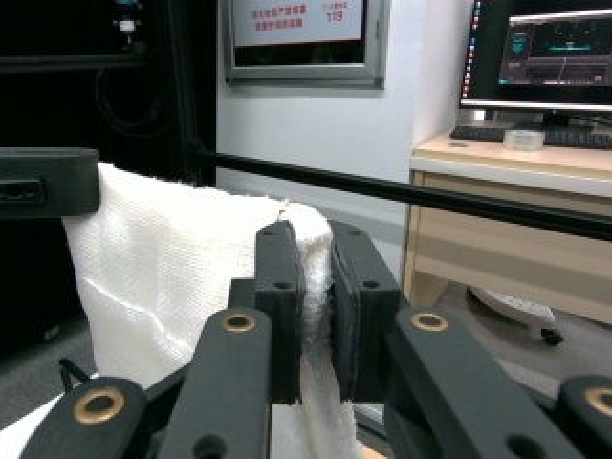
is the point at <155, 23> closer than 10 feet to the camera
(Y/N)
Y
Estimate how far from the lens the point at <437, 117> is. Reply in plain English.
Around 4.6 feet.
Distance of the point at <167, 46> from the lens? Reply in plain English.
The camera is 4.1 feet from the point at <167, 46>.
